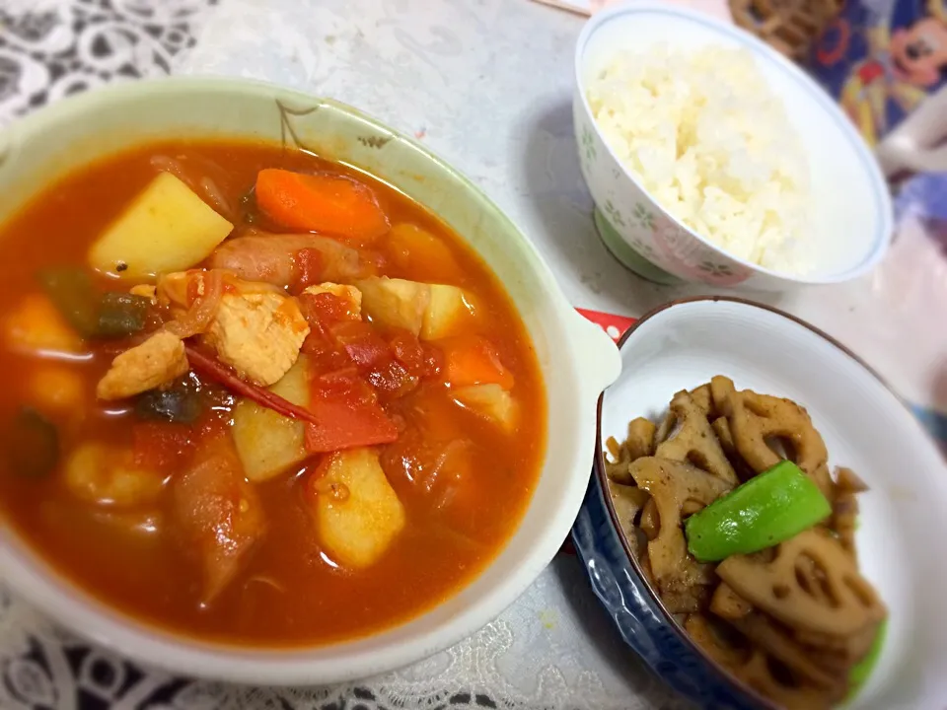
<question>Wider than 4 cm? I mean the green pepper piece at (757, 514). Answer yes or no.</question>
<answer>no</answer>
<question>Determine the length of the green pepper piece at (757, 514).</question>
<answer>4.1 cm</answer>
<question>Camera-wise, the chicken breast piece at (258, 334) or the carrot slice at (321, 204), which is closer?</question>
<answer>the chicken breast piece</answer>
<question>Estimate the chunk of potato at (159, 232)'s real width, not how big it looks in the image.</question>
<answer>2.3 cm</answer>
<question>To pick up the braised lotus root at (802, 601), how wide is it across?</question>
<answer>2.8 cm</answer>
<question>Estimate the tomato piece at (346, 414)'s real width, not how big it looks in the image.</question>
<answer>2.2 cm</answer>
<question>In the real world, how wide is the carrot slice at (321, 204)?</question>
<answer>1.7 cm</answer>
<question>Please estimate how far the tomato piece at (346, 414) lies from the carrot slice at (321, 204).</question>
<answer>6.8 cm</answer>
